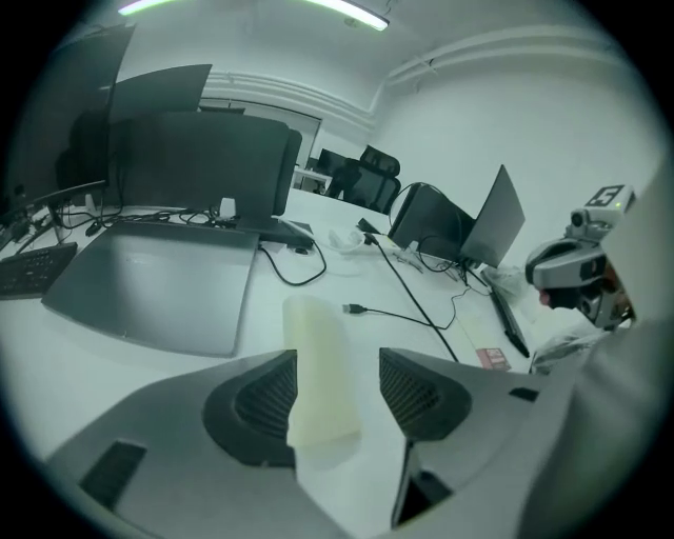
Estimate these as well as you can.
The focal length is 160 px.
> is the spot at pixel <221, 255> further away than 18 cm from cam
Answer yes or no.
yes
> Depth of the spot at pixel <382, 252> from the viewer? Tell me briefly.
39.6 cm.
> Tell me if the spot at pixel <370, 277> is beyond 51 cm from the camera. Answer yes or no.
no
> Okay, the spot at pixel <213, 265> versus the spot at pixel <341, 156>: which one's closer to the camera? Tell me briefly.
The spot at pixel <213, 265>, it seems.
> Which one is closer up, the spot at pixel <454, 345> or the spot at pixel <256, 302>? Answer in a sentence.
It looks like the spot at pixel <256, 302> is nearer.
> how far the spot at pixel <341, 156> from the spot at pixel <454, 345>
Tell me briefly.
Looks like 335.0 cm.
